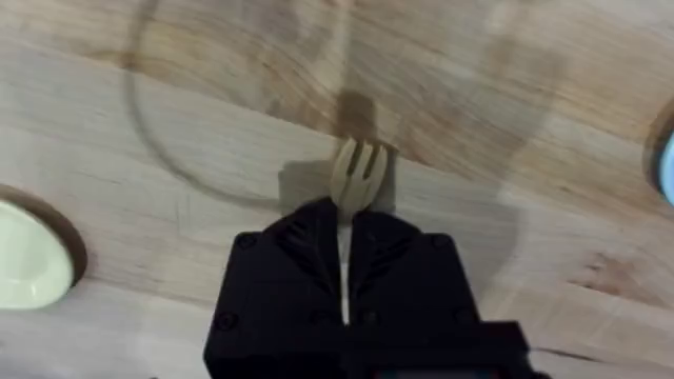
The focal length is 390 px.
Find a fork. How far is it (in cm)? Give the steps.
Position in the image: (359, 168)
Opposite edges: (333, 172), (381, 186)
Span in pixels = √((381 - 333)² + (186 - 172)²) = 50 px
Actual span ≈ 2.7 cm
Depth = focal length × actual span / span in pixels = 390 × 2.7 / 50 = 21.1 cm
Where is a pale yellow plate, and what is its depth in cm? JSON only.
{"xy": [36, 262], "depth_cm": 21.5}
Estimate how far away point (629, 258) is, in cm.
22.9
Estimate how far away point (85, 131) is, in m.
0.184
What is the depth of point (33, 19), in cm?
16.0
